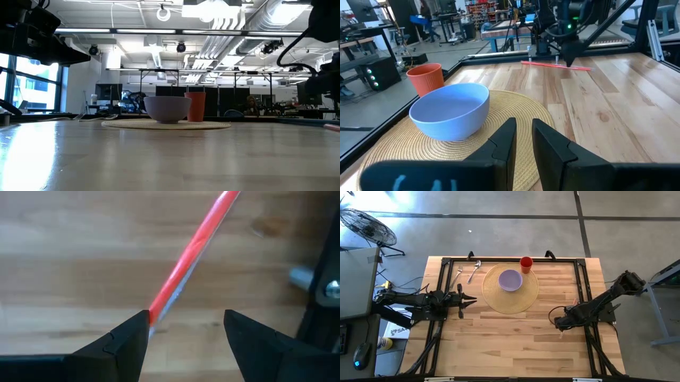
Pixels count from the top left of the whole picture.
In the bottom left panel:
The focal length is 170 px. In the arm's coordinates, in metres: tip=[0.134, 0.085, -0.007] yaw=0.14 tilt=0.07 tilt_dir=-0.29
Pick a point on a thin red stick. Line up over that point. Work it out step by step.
Thin red stick: pixel (196, 241)
Going straight down, the gripper lands at: (186, 305)
Offset right in the picture ~ 0.005 m
Offset up in the picture ~ 0.045 m
Picture right, in the arm's axes = (cos(yaw), sin(yaw)) = (cos(0.14), sin(0.14)) = (0.990, 0.140)
Picture up, in the arm's axes = (-sin(yaw), cos(yaw)) = (-0.140, 0.990)
Move = offset right * picture right + offset up * picture up = 0.005 * (0.990, 0.140) + 0.045 * (-0.140, 0.990) = (-0.001, 0.045) m
Goal = tip + move = (0.134, 0.085) + (-0.001, 0.045) = (0.133, 0.130) m
Length of the move = sqrt((-0.001)**2 + 0.045**2) = 0.045 m
Lined up before the move (within 0.02 m)? 0.045 >= 0.02, so no
